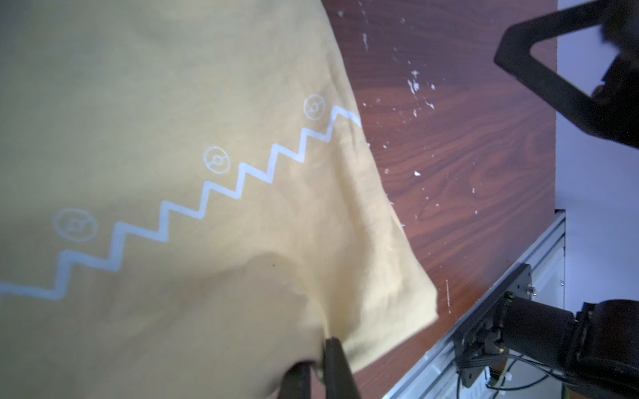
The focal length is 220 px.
sideways and vertical correction to aim the gripper at the pale yellow pillowcase at (206, 103) (mm)?
=> left by 52 mm / up by 80 mm
tcp to the pale yellow pillowcase at (206, 103) along the approach axis, how far
Report lengths in mm.
=> 51 mm
